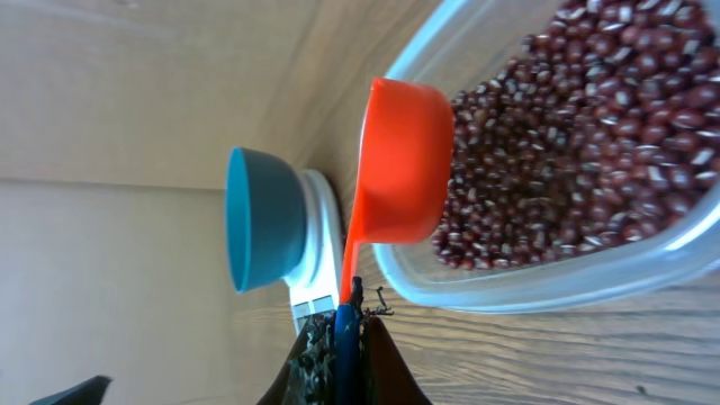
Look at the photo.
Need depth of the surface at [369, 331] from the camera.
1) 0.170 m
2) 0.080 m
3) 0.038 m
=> 2
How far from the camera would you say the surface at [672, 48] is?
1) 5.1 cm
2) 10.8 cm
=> 2
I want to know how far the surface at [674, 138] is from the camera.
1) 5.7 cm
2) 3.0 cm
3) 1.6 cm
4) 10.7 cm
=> 4
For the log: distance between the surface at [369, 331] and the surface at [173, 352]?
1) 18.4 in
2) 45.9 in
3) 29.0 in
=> 2
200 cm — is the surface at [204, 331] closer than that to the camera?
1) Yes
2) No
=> 1
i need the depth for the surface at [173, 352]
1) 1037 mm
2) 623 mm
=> 1
